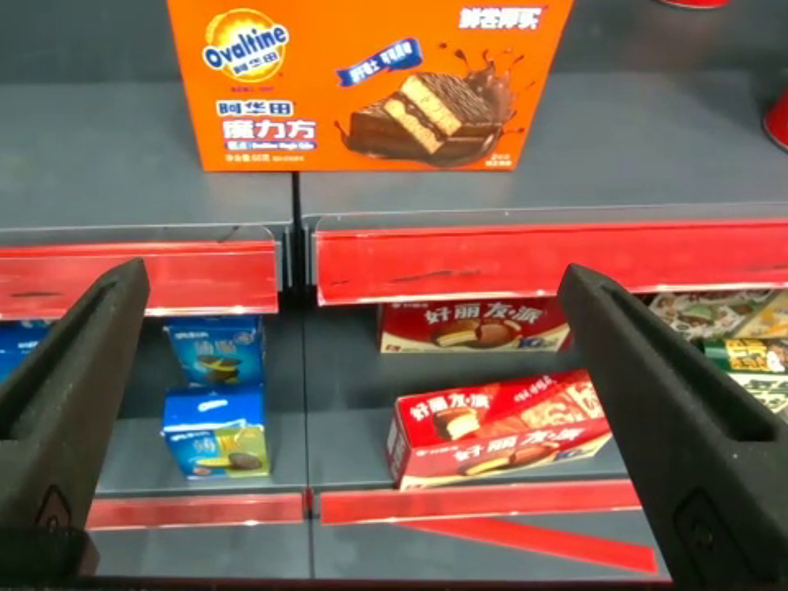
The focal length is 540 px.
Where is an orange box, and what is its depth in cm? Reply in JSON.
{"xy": [339, 84], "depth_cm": 26.5}
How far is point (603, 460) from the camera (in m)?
0.607
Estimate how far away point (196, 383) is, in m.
0.627
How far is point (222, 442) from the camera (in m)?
0.535
